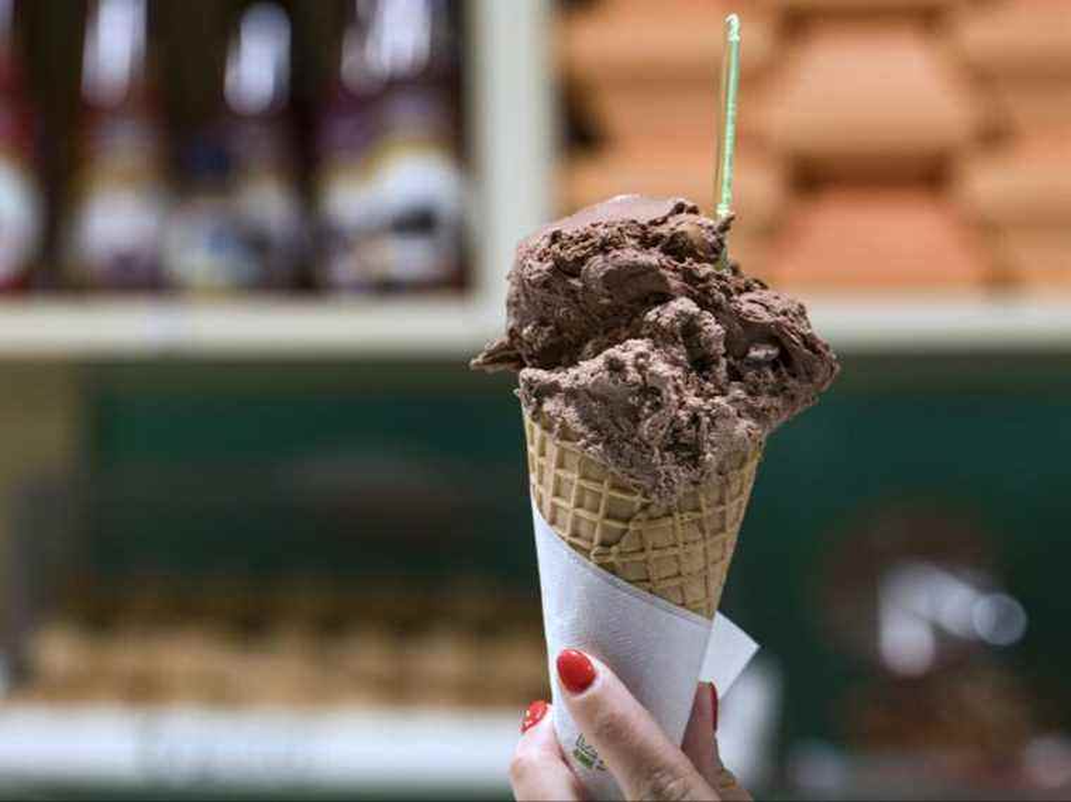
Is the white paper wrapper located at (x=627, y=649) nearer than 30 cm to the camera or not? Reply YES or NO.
NO.
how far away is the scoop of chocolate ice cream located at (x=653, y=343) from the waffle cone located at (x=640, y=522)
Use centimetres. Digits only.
4.5
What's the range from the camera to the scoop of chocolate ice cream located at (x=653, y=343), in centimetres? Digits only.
55.3
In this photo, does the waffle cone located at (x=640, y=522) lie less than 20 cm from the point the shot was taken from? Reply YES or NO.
NO.
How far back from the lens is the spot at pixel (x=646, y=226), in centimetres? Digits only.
56.6
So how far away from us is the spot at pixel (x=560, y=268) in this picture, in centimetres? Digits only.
56.4
